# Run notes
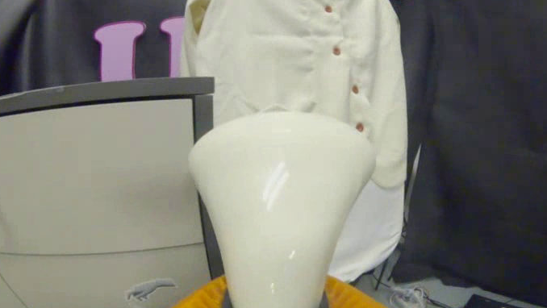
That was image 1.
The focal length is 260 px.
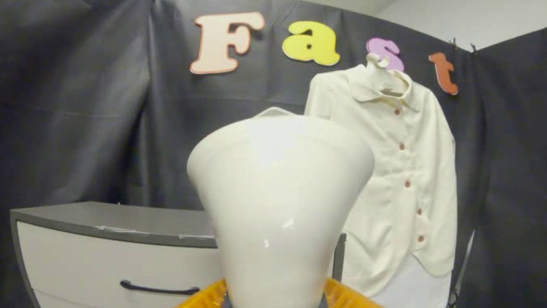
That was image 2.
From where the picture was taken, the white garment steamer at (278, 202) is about 108 mm away.
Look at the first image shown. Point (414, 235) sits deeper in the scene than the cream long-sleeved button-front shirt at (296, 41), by 723 mm.
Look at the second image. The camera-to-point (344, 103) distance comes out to 582 mm.
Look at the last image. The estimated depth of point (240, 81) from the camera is 887 mm.
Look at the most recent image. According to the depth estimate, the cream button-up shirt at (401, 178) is 543 mm from the camera.
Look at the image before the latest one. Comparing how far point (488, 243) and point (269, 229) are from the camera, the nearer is point (269, 229).
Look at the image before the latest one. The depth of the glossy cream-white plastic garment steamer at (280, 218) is 105 mm.
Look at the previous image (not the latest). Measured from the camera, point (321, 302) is 102 mm away.
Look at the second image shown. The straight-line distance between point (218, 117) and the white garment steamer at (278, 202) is 786 mm.
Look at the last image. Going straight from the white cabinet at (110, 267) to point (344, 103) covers 575 mm.
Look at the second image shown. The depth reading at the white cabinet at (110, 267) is 267 mm.
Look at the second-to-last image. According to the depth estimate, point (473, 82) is 823 mm from the camera.
